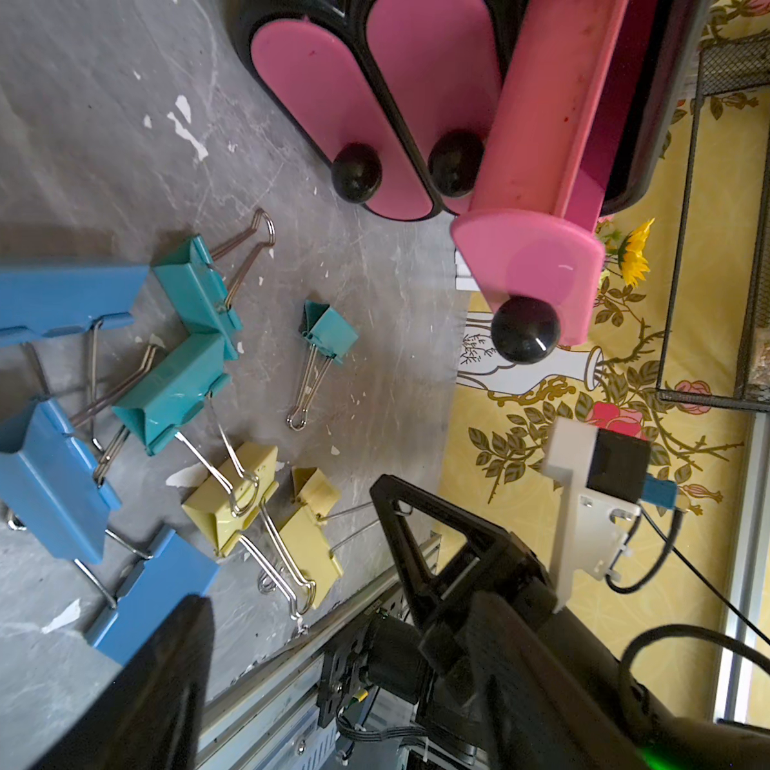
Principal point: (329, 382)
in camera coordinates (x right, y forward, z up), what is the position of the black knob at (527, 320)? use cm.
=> [8.7, 19.4, 2.3]
